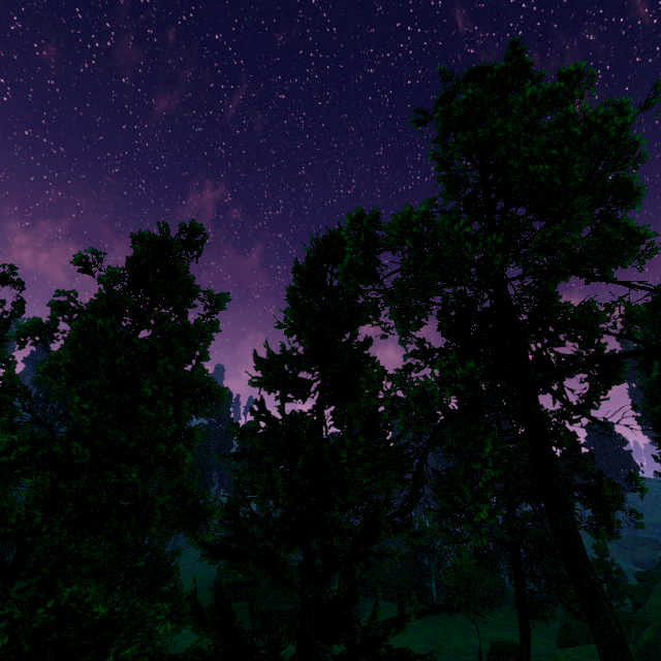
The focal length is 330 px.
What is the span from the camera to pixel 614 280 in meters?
13.9

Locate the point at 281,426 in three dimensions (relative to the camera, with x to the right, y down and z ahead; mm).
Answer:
(-2107, 4103, 14195)

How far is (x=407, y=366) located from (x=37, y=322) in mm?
17665

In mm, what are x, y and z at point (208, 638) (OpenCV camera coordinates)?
(-15553, 39178, 42000)

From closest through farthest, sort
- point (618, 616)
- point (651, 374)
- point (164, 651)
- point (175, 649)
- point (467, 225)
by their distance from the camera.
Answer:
point (164, 651) < point (467, 225) < point (651, 374) < point (175, 649) < point (618, 616)

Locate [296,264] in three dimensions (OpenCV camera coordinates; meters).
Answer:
(-1.99, -3.89, 19.59)

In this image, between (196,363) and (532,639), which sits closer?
(196,363)

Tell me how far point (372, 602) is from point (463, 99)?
80873 millimetres

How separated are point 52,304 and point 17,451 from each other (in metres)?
5.20

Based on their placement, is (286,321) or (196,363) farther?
(286,321)

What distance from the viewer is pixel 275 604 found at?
51406 mm

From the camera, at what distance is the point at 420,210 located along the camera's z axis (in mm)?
13008

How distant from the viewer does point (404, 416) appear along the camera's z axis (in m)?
12.4

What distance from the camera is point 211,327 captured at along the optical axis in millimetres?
11906

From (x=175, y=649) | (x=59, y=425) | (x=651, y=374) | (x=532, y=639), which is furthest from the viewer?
(x=59, y=425)

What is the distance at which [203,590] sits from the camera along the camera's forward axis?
206ft

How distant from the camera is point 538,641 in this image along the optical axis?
47.8 m

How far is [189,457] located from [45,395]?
90.2 meters

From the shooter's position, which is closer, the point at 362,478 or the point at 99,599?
the point at 99,599

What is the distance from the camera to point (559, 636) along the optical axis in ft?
141

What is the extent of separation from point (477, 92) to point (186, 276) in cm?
1758

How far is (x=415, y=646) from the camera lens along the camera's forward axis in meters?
44.2

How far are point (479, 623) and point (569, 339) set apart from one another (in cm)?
6825
